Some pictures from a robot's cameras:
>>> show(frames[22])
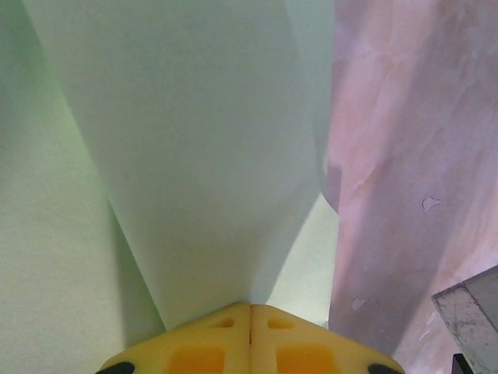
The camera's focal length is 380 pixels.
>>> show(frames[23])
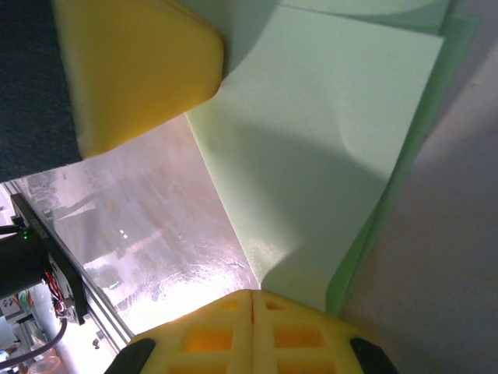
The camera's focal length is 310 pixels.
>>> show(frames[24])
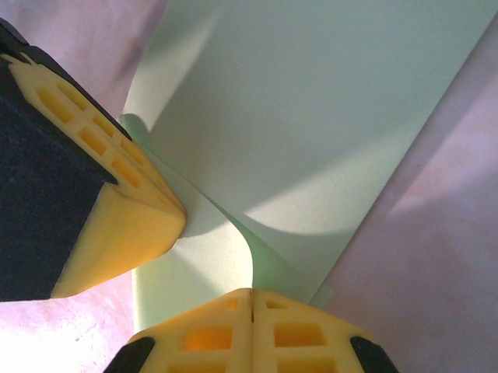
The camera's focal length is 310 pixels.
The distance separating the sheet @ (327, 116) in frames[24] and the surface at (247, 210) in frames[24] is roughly 3.8cm.
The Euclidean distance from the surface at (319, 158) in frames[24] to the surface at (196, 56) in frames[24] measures 5.9cm.
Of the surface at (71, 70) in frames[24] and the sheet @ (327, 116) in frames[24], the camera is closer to the sheet @ (327, 116) in frames[24].
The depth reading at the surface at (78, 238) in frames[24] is 7.2cm.
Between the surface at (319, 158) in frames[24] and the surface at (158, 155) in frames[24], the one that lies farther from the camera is the surface at (158, 155) in frames[24].
